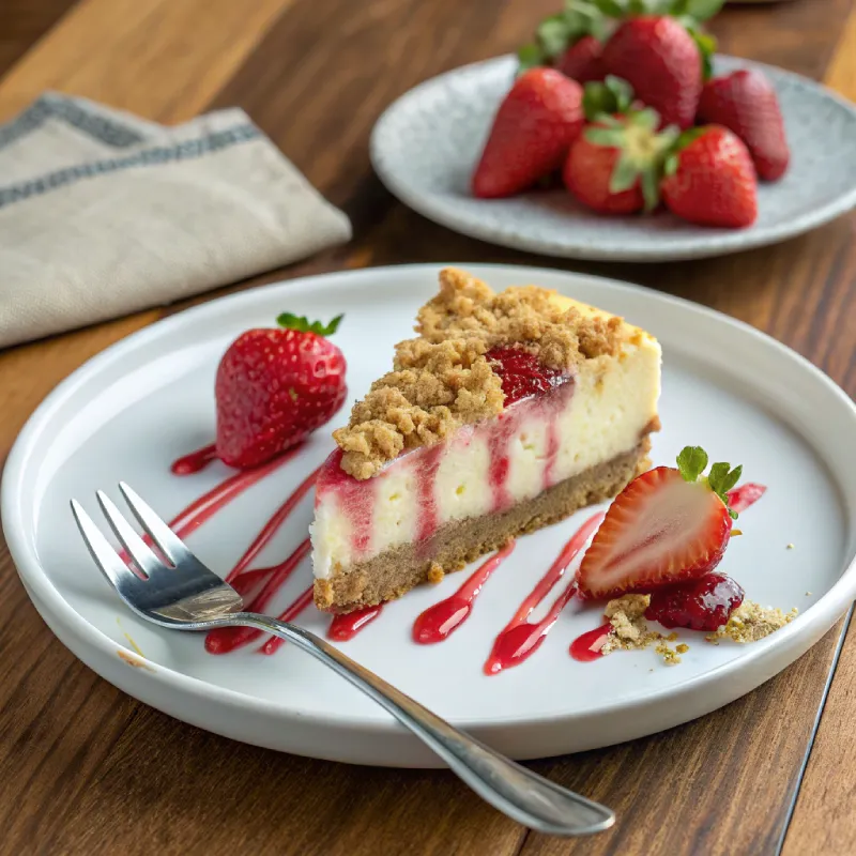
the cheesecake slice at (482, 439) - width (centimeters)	6.6
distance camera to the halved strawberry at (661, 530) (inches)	18.2
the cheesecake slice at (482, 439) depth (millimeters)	499
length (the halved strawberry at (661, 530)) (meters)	0.053
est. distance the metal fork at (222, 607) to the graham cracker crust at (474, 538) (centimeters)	8.4
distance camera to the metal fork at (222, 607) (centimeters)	46.5
